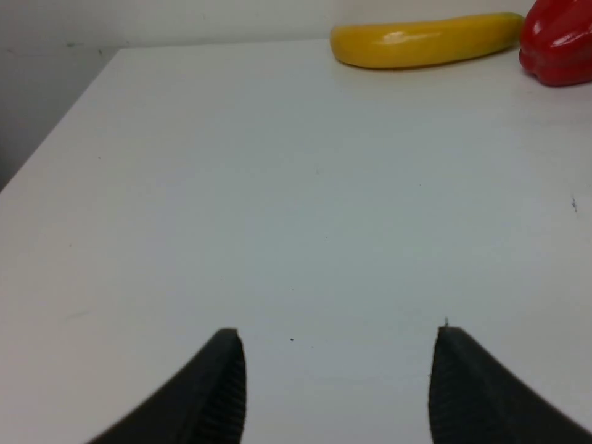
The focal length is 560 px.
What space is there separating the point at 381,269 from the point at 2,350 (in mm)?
206

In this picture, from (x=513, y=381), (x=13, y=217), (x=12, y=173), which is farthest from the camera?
(x=12, y=173)

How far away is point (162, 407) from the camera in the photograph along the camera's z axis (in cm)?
8.5

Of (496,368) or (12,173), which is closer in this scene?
(496,368)

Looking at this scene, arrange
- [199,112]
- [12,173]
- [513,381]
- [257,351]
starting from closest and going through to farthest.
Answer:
1. [513,381]
2. [257,351]
3. [199,112]
4. [12,173]

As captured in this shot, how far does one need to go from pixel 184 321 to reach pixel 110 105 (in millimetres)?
266

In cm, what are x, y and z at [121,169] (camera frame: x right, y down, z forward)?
(-12.8, -3.8, 41.7)

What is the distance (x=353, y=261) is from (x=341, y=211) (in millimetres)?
46

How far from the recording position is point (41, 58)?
620 mm

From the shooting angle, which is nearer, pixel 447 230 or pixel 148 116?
pixel 447 230

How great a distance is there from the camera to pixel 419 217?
13.41 inches

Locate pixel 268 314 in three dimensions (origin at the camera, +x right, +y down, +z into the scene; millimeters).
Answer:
(-15, 50, 297)

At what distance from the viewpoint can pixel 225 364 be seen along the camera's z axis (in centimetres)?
9.9

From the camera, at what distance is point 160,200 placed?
0.384 m

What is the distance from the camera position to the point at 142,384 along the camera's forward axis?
0.275 metres

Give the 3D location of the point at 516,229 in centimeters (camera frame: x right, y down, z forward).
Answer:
(13.0, 0.5, 32.2)

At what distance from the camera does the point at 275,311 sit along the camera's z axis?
0.298 meters

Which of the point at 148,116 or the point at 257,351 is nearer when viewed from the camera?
the point at 257,351

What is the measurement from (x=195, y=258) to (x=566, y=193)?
232 mm

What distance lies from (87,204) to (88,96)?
165 mm

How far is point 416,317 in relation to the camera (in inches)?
11.17

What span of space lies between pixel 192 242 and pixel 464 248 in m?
0.164

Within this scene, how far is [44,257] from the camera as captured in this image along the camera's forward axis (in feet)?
1.158
